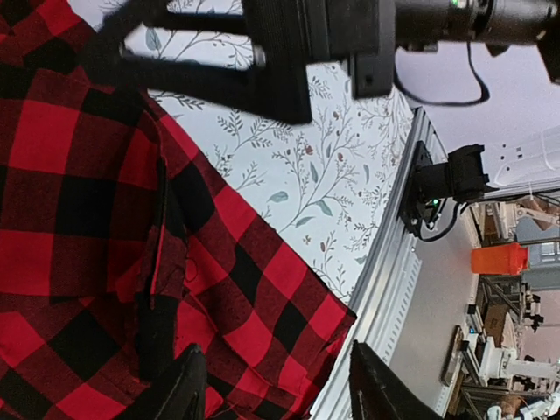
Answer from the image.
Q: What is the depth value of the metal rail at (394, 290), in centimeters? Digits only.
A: 41.0
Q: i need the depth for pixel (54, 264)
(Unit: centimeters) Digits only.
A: 14.9
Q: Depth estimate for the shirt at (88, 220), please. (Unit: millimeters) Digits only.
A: 166
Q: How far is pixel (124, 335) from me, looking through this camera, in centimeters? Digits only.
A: 17.4
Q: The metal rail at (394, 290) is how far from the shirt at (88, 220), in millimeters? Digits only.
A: 400
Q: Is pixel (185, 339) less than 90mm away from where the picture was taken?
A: no
